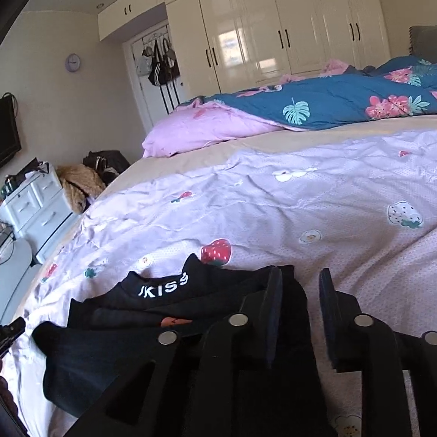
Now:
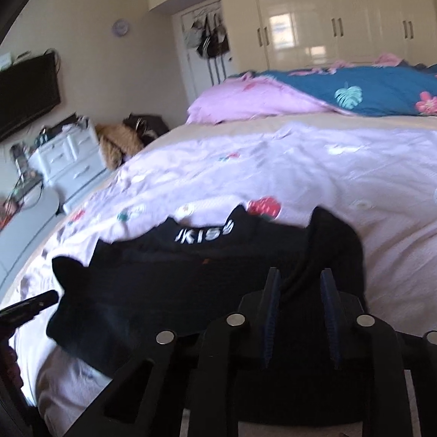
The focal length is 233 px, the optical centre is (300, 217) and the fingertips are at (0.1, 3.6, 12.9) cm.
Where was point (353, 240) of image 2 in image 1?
[297, 287]
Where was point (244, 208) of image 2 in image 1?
[197, 256]
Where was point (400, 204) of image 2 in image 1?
[350, 230]
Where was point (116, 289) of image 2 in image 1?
[95, 351]
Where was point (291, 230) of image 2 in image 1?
[242, 275]
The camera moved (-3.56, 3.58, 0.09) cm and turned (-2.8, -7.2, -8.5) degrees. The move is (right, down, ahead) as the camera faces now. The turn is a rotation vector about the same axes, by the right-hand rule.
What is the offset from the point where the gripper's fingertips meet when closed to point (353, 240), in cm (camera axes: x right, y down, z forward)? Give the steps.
In image 1: (297, 287)
Lens distortion: small
Corrected for the turn = (297, 287) rotated by (2.8, 7.2, 8.5) degrees = (317, 276)
Parallax in x = 317 − 353 = -36 px
Pixels from centre = 317 − 300 = 17 px
Depth = (focal length × move right − pixels from centre × move ahead) / parallax = (233 × (-3.56) − 17 × 0.09) / (-36) = (-829.48 − 1.53) / (-36) = -831.01 / (-36) = 23.1 cm
Right of the camera = (x − centre x) × depth / focal length = (353 − 300) × 23.1 / 233 = 5.3 cm
Down from the camera = (y − centre y) × depth / focal length = (240 − 217) × 23.1 / 233 = 2.3 cm
Offset = (right, down, depth) − fingertips = (5.3, 2.3, 23.1) − (0.1, 3.6, 12.9) = (5.2, -1.3, 10.2) cm
Would closing now pinch that exact spot? no
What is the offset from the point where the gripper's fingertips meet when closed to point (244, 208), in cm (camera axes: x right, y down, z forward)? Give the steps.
In image 1: (197, 256)
Lens distortion: too large to triangulate
Depth ≈ 33.0 cm
Right of the camera ≈ -8.1 cm
Down from the camera ≈ -1.3 cm
Offset = (right, down, depth) − fingertips = (-8.1, -1.3, 33.0) − (0.1, 3.6, 12.9) = (-8.2, -4.9, 20.1) cm
Would closing now pinch that exact spot? no
